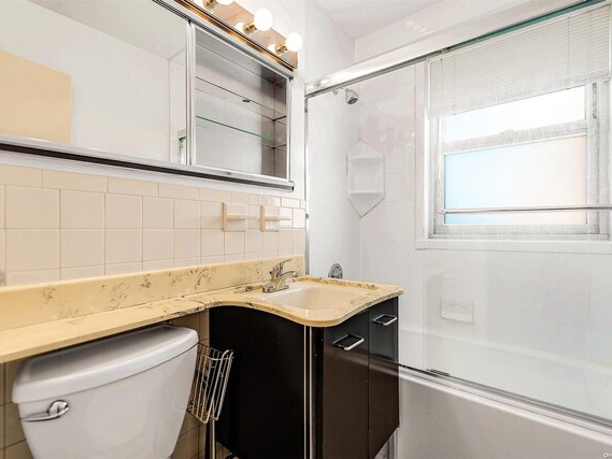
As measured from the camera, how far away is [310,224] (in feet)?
5.80

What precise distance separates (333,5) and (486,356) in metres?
2.27

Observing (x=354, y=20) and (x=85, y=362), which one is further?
(x=354, y=20)

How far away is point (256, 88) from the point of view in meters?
1.52

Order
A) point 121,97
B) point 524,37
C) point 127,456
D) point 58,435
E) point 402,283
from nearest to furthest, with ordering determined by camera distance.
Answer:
point 58,435 < point 127,456 < point 121,97 < point 524,37 < point 402,283

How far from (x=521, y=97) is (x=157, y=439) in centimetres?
213

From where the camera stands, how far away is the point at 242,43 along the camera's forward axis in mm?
1382

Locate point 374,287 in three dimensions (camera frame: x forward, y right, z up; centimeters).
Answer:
(133, 30, -25)

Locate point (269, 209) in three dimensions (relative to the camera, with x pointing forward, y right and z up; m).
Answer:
(1.50, -0.18, 0.10)

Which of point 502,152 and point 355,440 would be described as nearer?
point 355,440

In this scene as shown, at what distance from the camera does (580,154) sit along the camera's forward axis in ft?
5.05

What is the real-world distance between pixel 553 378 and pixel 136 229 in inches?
76.5

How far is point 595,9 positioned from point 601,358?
1569 millimetres

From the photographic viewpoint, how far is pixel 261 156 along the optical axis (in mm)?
1517

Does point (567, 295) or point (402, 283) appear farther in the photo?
point (402, 283)

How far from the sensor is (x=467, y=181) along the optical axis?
1.85 m

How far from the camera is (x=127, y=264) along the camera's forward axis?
968mm

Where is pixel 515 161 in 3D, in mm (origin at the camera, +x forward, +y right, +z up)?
(1703, 1149, 372)

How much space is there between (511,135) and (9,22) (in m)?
2.12

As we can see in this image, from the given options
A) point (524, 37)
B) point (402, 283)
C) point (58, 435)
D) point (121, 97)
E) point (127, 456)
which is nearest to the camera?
point (58, 435)

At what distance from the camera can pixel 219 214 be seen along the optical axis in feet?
4.14

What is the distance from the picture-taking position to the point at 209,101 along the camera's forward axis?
128 cm

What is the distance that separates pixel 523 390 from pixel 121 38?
2173mm
